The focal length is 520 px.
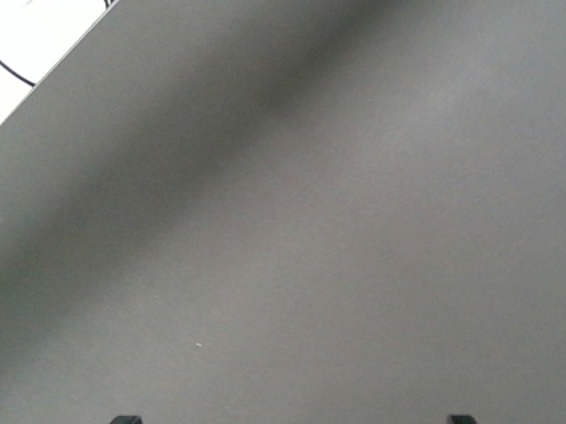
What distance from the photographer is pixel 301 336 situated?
0.496 metres

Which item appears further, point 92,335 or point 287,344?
point 92,335

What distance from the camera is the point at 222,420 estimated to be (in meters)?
0.505

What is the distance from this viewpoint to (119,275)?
52.7cm

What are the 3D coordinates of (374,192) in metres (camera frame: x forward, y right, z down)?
(0.490, 0.087, -0.018)

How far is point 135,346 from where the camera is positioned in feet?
1.715

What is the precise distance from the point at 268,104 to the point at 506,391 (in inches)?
13.99

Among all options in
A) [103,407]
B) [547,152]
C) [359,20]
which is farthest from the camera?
[103,407]

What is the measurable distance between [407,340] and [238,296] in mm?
170

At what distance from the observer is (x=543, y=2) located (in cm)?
47.1

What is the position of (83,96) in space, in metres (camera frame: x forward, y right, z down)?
(0.535, -0.197, -0.113)

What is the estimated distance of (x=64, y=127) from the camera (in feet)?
1.765

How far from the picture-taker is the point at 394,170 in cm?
48.8

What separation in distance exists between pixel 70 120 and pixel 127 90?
0.218 ft

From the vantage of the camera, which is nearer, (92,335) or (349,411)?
(349,411)

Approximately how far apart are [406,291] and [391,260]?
32 mm

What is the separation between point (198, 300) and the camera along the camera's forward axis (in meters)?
0.513

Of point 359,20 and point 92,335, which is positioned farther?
point 92,335

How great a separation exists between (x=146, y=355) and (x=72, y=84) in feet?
0.916

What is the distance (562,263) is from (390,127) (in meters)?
0.205

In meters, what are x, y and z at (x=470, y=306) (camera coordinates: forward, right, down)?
(0.471, 0.177, 0.088)

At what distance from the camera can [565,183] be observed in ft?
1.516

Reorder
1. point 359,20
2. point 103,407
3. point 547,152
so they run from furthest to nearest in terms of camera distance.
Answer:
point 103,407, point 359,20, point 547,152
